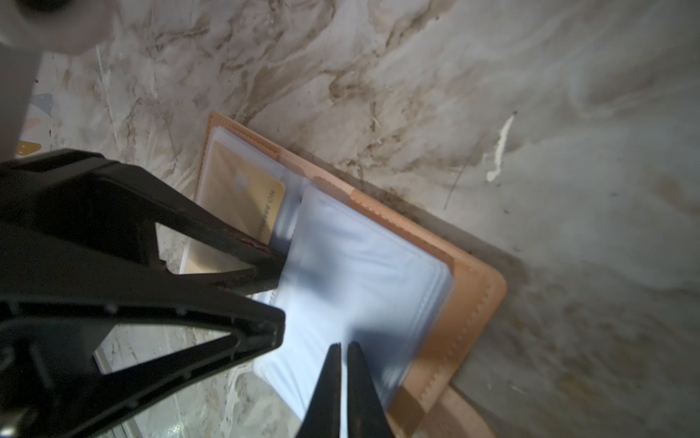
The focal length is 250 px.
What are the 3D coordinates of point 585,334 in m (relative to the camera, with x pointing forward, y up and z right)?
(0.065, -0.029, 0.064)

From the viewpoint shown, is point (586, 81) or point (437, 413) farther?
point (437, 413)

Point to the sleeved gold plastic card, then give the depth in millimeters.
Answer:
(242, 190), 123 millimeters

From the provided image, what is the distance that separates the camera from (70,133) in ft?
1.105

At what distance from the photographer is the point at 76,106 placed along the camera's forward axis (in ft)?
1.039

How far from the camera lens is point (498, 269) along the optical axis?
0.248 feet

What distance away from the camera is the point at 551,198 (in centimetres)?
6.8

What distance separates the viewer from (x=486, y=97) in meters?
0.076

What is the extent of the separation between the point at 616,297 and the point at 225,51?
19.7 centimetres

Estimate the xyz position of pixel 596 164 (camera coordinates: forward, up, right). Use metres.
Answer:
(0.063, 0.013, 0.065)

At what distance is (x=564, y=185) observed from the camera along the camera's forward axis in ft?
0.219

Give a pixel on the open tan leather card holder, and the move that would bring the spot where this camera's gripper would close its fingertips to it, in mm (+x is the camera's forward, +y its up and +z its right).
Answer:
(473, 303), offset (-19, 26, 40)

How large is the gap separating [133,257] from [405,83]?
0.126 m

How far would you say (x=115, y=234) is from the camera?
0.097 m

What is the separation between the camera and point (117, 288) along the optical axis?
6.2 centimetres

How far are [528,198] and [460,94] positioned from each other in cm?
3.7

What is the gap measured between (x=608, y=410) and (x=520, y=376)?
0.019 m

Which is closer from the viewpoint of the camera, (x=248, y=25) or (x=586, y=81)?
(x=586, y=81)

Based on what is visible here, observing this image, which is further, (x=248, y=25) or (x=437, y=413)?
(x=248, y=25)
